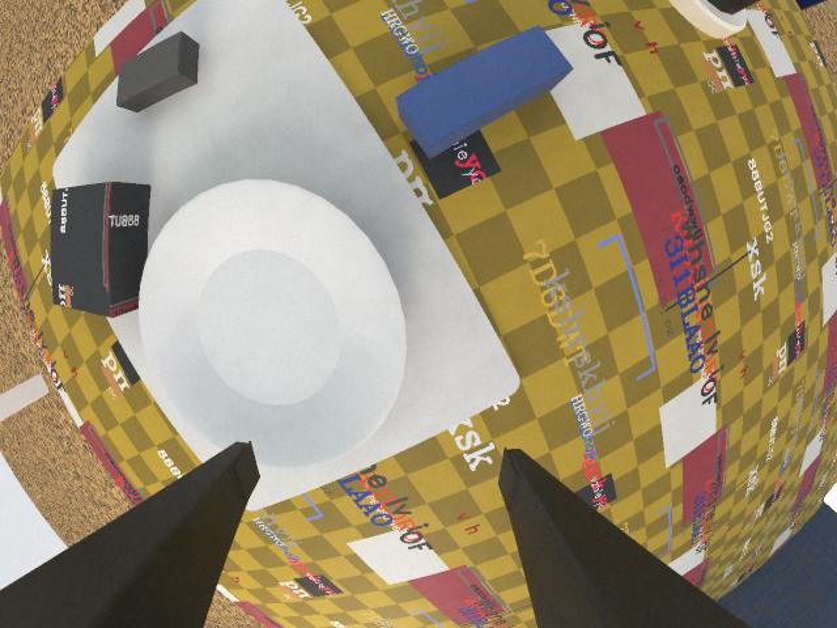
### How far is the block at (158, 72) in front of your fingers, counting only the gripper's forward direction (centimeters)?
Roughly 7.3 cm.

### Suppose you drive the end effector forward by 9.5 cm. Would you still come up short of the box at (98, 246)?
no

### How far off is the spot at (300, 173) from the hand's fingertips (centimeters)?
Approximately 15.0 cm.

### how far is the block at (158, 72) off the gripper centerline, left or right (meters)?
0.135 m to the left to line up with the block at (158, 72).

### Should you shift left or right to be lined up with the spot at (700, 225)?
Looks like right.

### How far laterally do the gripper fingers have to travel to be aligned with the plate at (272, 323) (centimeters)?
It comes to 6.5 cm to the left.

